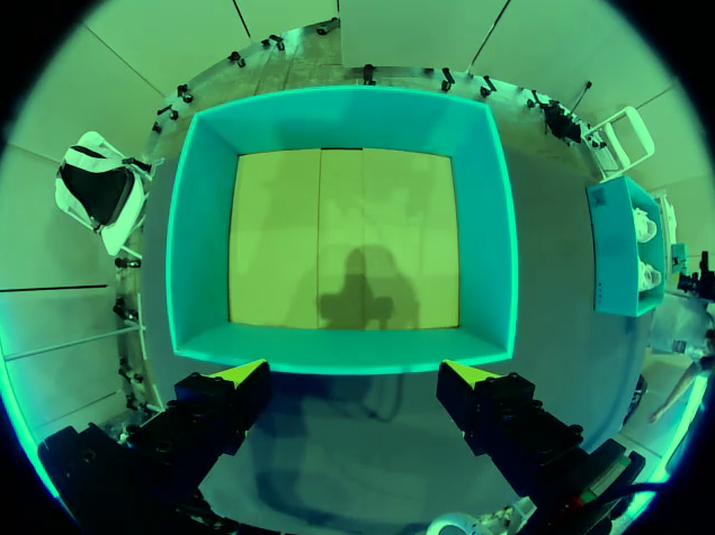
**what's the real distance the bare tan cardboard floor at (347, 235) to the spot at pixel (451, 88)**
1550 millimeters

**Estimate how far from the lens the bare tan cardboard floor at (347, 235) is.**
339 millimeters

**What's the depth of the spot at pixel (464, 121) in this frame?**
242 millimeters

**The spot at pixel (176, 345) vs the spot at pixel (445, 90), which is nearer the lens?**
The spot at pixel (176, 345)

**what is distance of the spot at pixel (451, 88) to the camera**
1160 millimeters

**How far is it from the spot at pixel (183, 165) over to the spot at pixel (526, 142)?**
1807 millimeters

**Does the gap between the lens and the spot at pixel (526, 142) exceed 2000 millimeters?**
No

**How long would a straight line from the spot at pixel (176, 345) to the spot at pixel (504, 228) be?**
378 millimeters

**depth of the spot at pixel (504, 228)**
218 millimeters

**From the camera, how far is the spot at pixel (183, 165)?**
207 millimeters

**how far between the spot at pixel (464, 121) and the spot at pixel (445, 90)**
1401 millimeters

